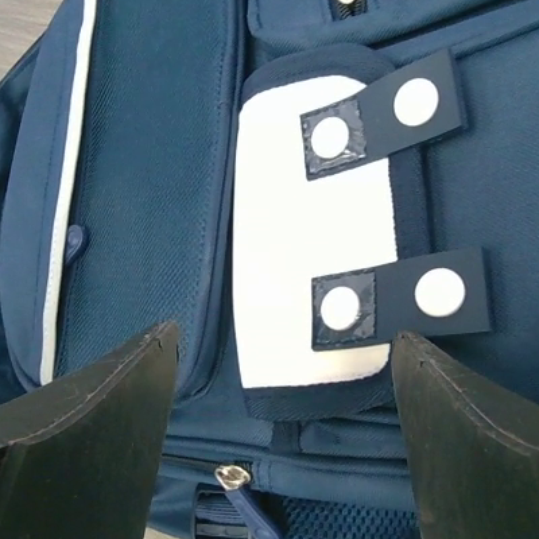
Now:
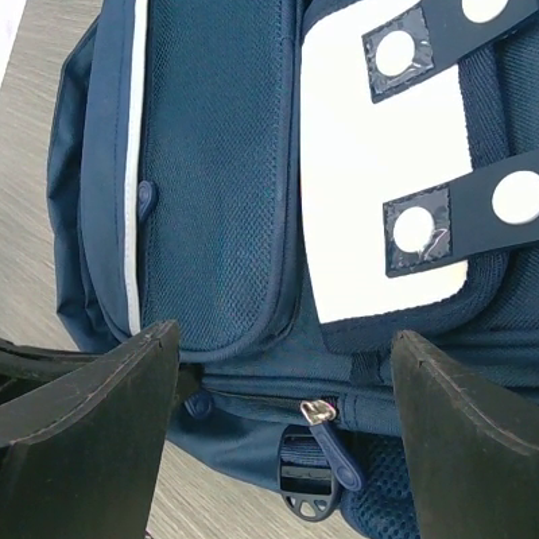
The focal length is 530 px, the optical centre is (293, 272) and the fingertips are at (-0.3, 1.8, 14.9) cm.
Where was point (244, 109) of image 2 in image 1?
[179, 167]
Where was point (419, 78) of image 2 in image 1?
[352, 165]
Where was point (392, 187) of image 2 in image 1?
[322, 266]
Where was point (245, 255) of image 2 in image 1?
[168, 313]
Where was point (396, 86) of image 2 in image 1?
[330, 169]
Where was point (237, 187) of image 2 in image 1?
[167, 244]
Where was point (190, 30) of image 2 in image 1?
[132, 78]
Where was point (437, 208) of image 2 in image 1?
[363, 290]
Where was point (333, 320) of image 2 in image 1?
[256, 386]
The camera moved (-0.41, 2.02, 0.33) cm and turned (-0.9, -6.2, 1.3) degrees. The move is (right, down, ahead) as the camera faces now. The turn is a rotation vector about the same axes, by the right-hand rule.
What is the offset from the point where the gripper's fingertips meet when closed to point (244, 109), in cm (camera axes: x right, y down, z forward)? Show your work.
In image 1: (179, 167)
Lens distortion: small
Corrected for the turn = (179, 167) rotated by (0.9, 6.2, -1.3) degrees = (235, 162)
Disparity in y = 162 − 109 = 53 px
Pixels from centre = 162 − 272 = -110 px
Depth = (focal length × move down − pixels from centre × move ahead) ÷ disparity = (530 × 2.02 − (-110) × 0.33) ÷ 53 = (1070.6 − (-36.3)) ÷ 53 = 1106.9 ÷ 53 = 20.9 cm
Right of the camera = (x − centre x) × depth ÷ focal length = (244 − 293) × 20.9 ÷ 530 = -1.9 cm
Down from the camera = (y − centre y) × depth ÷ focal length = (109 − 272) × 20.9 ÷ 530 = -6.4 cm
From the fingertips = (right, down, depth) − fingertips = (-1.9, -6.4, 20.9) − (-0.3, 1.8, 14.9) = (-1.6, -8.2, 6.0) cm
If I closed now, would that point be between the fingertips? no
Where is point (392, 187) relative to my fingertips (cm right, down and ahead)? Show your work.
In image 1: (322, 266)
Lens distortion: small
Corrected for the turn = (322, 266) rotated by (0.9, 6.2, -1.3) degrees = (380, 256)
Disparity in y = 256 − 187 = 69 px
Pixels from centre = 256 − 272 = -16 px
Depth = (focal length × move down − pixels from centre × move ahead) ÷ disparity = (530 × 2.02 − (-16) × 0.33) ÷ 69 = (1070.6 − (-5.28)) ÷ 69 = 1075.88 ÷ 69 = 15.6 cm
Right of the camera = (x − centre x) × depth ÷ focal length = (392 − 293) × 15.6 ÷ 530 = 2.9 cm
Down from the camera = (y − centre y) × depth ÷ focal length = (187 − 272) × 15.6 ÷ 530 = -2.5 cm
From the fingertips = (right, down, depth) − fingertips = (2.9, -2.5, 15.6) − (-0.3, 1.8, 14.9) = (3.2, -4.3, 0.7) cm
If I closed now, would that point be between the fingertips? no
